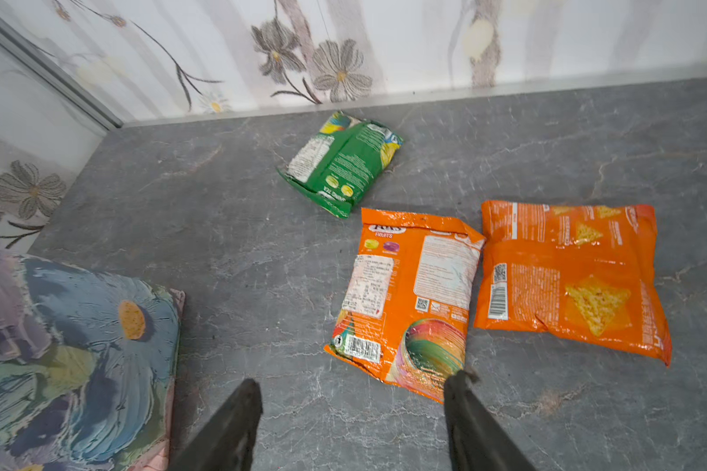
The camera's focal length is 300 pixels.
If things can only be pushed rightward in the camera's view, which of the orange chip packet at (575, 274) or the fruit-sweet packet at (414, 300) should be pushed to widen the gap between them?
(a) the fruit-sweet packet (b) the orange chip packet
(b) the orange chip packet

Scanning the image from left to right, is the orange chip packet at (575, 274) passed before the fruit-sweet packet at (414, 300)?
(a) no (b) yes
(a) no

